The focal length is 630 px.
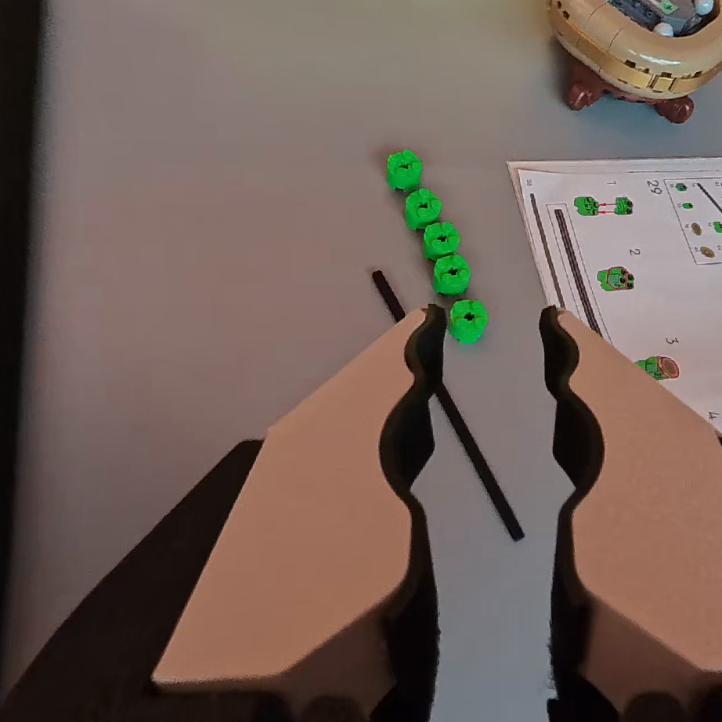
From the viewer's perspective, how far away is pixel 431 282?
0.919ft

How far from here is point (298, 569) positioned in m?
0.08

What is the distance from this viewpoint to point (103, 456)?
24.7 centimetres

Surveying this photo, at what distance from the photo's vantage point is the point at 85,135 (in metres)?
0.31

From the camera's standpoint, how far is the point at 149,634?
7.4 cm

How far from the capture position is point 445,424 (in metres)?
0.25

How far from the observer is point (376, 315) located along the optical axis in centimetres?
27.3

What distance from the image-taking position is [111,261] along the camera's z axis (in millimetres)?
283
